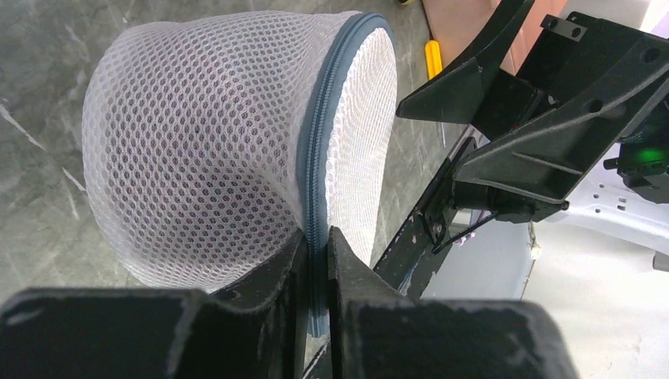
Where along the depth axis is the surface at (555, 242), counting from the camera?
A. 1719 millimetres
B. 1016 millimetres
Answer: B.
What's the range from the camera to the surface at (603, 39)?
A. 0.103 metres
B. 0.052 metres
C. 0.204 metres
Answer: C.
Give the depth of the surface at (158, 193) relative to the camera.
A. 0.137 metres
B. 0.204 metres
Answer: A.
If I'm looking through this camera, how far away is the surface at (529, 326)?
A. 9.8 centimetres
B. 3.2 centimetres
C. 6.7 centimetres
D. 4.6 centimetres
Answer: B.
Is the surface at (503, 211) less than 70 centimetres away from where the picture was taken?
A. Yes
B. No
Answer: A.
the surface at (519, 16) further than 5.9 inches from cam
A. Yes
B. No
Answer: A.
